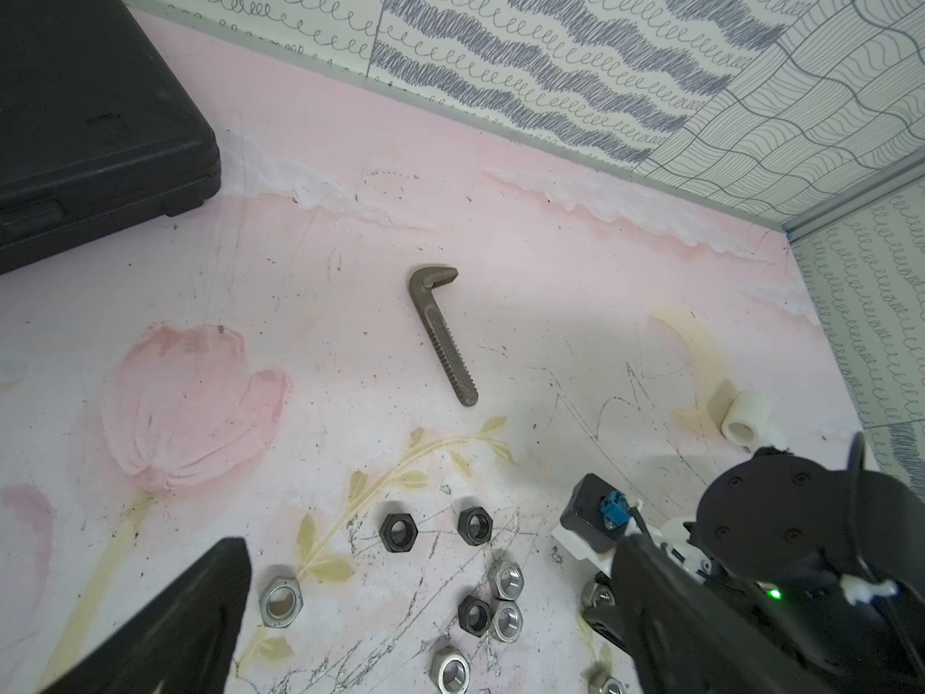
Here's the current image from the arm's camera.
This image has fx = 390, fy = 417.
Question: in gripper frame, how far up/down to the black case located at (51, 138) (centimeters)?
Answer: up: 8

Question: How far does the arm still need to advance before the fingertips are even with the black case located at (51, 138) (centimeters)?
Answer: 22

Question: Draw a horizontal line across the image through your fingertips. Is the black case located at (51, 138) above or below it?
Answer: above

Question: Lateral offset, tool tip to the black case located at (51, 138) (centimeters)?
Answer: left: 25

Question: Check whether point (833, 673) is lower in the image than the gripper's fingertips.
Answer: yes

